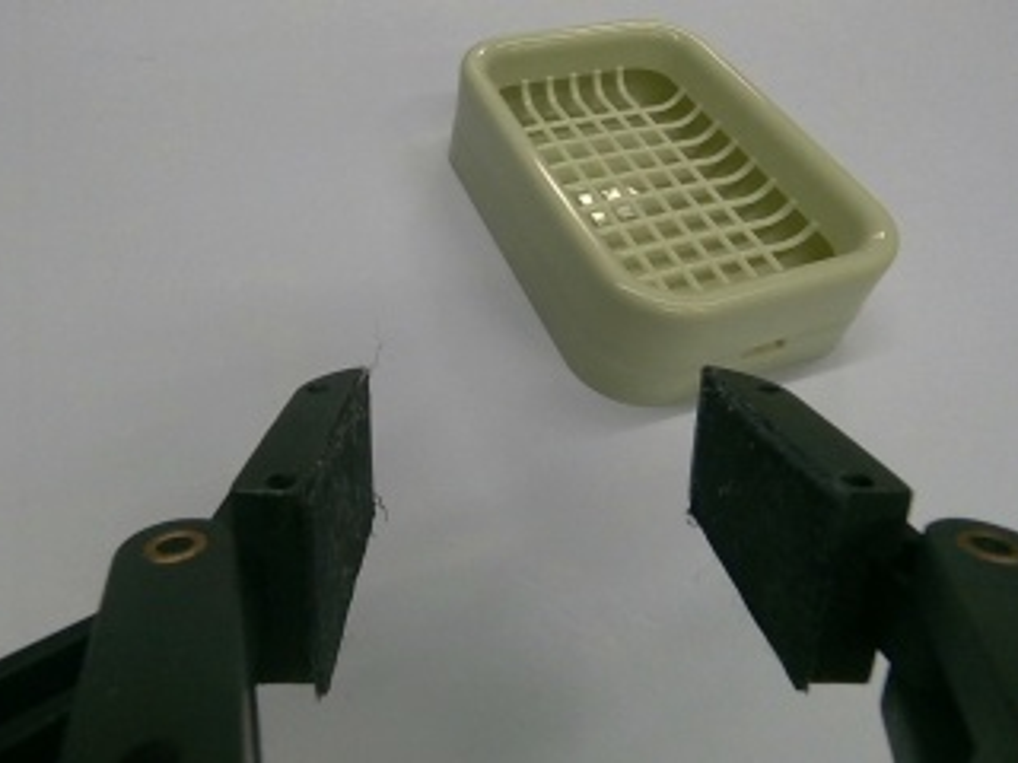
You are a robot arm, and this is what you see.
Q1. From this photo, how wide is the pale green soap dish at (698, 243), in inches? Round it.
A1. 5 inches

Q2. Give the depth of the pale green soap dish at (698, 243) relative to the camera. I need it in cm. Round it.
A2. 19 centimetres

